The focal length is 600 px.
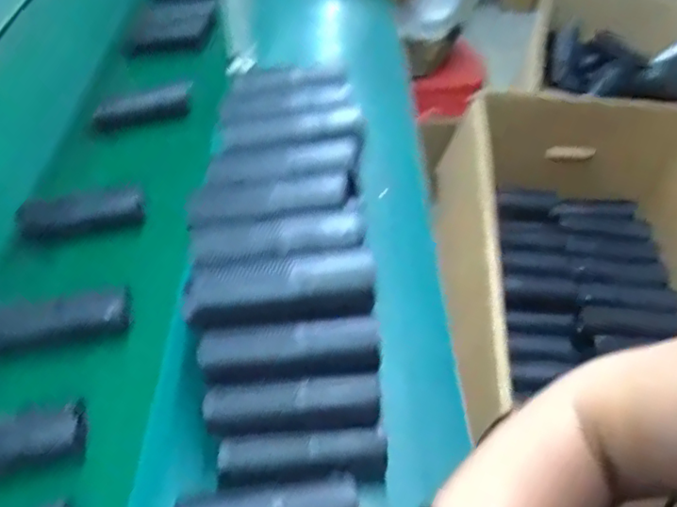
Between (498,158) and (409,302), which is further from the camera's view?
(498,158)

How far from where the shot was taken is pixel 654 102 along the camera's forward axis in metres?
1.103

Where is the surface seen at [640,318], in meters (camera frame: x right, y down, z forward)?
(0.497, 0.108, 0.982)

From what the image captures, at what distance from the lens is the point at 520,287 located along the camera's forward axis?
102.0 centimetres

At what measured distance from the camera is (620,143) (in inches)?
48.04

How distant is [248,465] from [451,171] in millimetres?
767

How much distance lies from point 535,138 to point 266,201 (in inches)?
28.08

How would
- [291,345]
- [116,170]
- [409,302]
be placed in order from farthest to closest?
[116,170]
[409,302]
[291,345]

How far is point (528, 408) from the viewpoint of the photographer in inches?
14.82

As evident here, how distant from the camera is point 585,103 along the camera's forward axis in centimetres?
108.5

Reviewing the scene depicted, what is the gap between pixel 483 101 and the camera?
109.8 centimetres

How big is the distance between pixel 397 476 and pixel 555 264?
0.584m

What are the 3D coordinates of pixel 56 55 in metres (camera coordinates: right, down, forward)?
(-0.730, -0.513, 1.543)

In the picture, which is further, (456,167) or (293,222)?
(456,167)

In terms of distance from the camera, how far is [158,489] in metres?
0.591

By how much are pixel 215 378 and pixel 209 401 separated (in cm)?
2.3

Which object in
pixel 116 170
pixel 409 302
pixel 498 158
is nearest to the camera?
pixel 409 302

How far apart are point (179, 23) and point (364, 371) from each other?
46.71 inches

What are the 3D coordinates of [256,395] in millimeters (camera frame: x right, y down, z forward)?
(-76, 132, 554)

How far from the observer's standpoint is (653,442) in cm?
32.2

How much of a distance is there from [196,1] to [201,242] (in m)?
1.029

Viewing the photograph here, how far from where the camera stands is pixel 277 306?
1.781 ft
